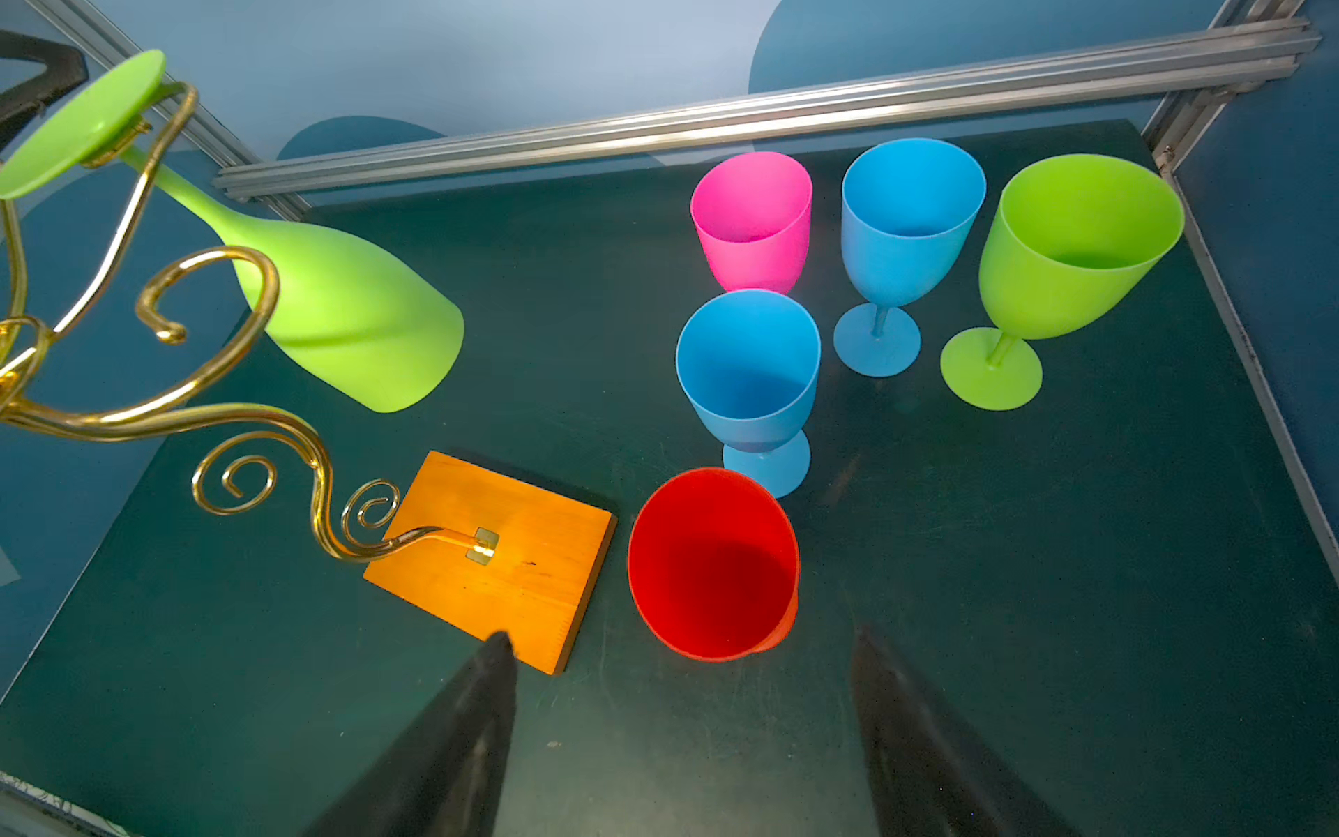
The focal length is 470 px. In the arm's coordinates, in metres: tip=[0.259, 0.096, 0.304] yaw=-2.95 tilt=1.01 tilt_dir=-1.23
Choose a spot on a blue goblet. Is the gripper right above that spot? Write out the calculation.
Blue goblet: pixel (913, 187)
Spot straight below the gripper: (766, 667)
Gap right in the picture ≈ 0.143 m
Gap up in the picture ≈ 0.277 m
Picture right, in the arm's axes = (cos(yaw), sin(yaw)) = (cos(-2.95), sin(-2.95)) = (-0.982, -0.190)
Picture up, in the arm's axes = (-sin(yaw), cos(yaw)) = (0.190, -0.982)
Move = gap right × picture right + gap up × picture up = 0.143 × (-0.982, -0.190) + 0.277 × (0.190, -0.982) = (-0.088, -0.299) m
New position = tip + move = (0.259, 0.096) + (-0.088, -0.299) = (0.171, -0.203) m
Distance to move = √((-0.088)² + (-0.299)²) = 0.312 m
Lined up (within 0.02 m)? 0.312 ≥ 0.02, so no
